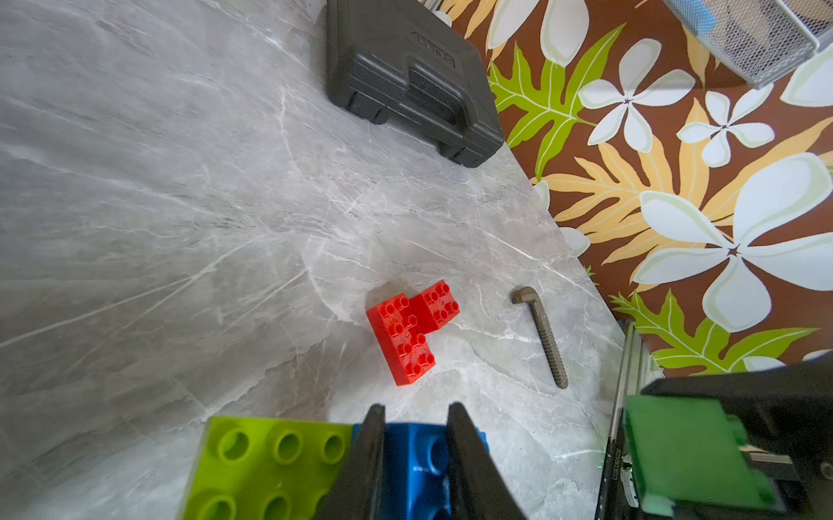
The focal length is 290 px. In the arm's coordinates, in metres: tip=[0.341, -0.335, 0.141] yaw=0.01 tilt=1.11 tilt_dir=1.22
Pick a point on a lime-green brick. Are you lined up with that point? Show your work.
Lime-green brick: pixel (270, 463)
Going straight down, the gripper lands at: (414, 422)
Offset right in the image ≈ -0.039 m
Offset up in the image ≈ -0.010 m
Image right, in the arm's axes = (cos(yaw), sin(yaw)) = (cos(0.01), sin(0.01)) = (1.000, 0.010)
Image up, in the arm's axes = (-sin(yaw), cos(yaw)) = (-0.010, 1.000)
Move = offset right × image right + offset up × image up = -0.039 × (1.000, 0.010) + (-0.010) × (-0.010, 1.000) = (-0.039, -0.010) m
Goal = tip + move = (0.341, -0.335) + (-0.039, -0.010) = (0.302, -0.345) m
Length of the move = √((-0.039)² + (-0.010)²) = 0.040 m
Lined up (within 0.02 m)? 0.040 ≥ 0.02, so no
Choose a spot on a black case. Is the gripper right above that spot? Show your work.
Black case: pixel (403, 66)
Going straight down, the gripper lands at: (414, 422)
Offset right in the image ≈ 0.027 m (measured in the arm's xy plane; from this camera angle, the point appears left of the landing spot)
Offset up in the image ≈ 0.310 m
Image right, in the arm's axes = (cos(yaw), sin(yaw)) = (cos(0.01), sin(0.01)) = (1.000, 0.010)
Image up, in the arm's axes = (-sin(yaw), cos(yaw)) = (-0.010, 1.000)
Move = offset right × image right + offset up × image up = 0.027 × (1.000, 0.010) + 0.310 × (-0.010, 1.000) = (0.024, 0.310) m
Goal = tip + move = (0.341, -0.335) + (0.024, 0.310) = (0.365, -0.025) m
Length of the move = √(0.024² + 0.310²) = 0.311 m
Lined up (within 0.02 m)? 0.311 ≥ 0.02, so no
